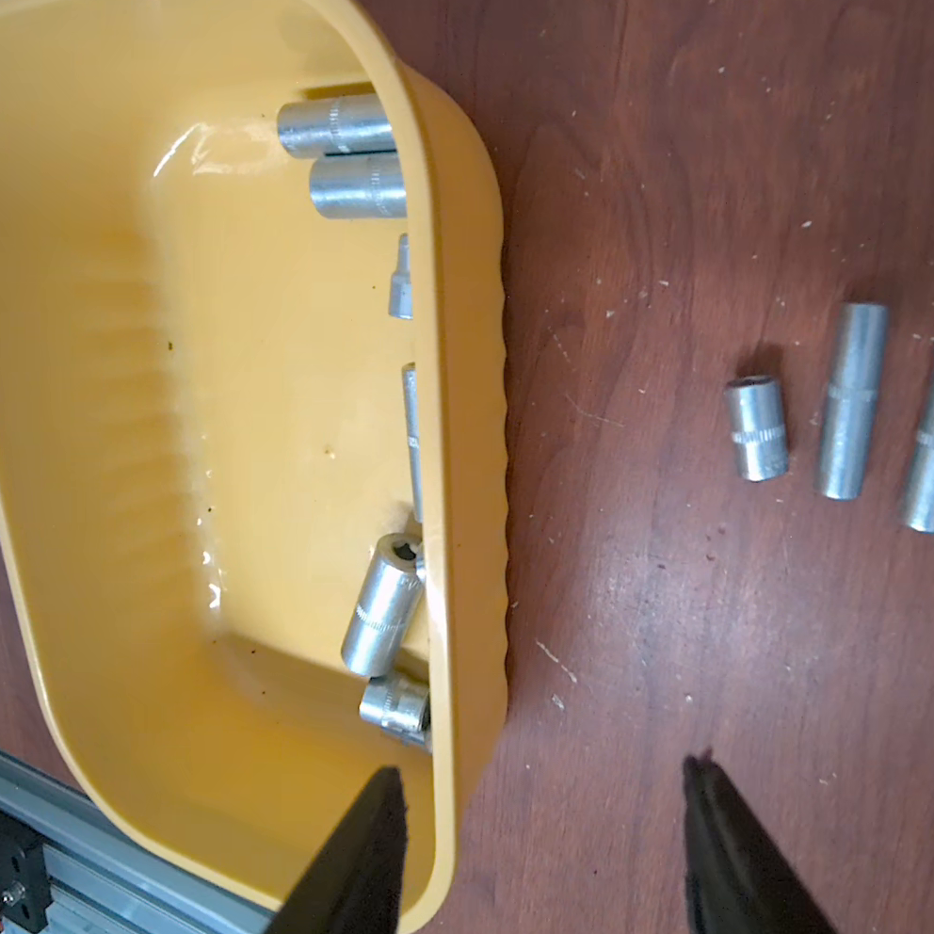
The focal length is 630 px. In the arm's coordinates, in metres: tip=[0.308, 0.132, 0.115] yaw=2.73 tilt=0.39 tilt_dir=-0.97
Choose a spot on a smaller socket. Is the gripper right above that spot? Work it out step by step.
Smaller socket: pixel (755, 397)
Spot straight below the gripper: (676, 536)
Offset right in the picture ≈ 0.020 m
Offset up in the picture ≈ 0.044 m
Picture right, in the arm's axes = (cos(yaw), sin(yaw)) = (cos(2.73), sin(2.73)) = (-0.916, 0.400)
Picture up, in the arm's axes = (-sin(yaw), cos(yaw)) = (-0.400, -0.916)
Move = offset right × picture right + offset up × picture up = 0.020 × (-0.916, 0.400) + 0.044 × (-0.400, -0.916) = (-0.036, -0.032) m
Target = tip + move = (0.308, 0.132) + (-0.036, -0.032) = (0.272, 0.100) m
Length of the move = √((-0.036)² + (-0.032)²) = 0.048 m
Lined up (within 0.02 m)? 0.048 ≥ 0.02, so no
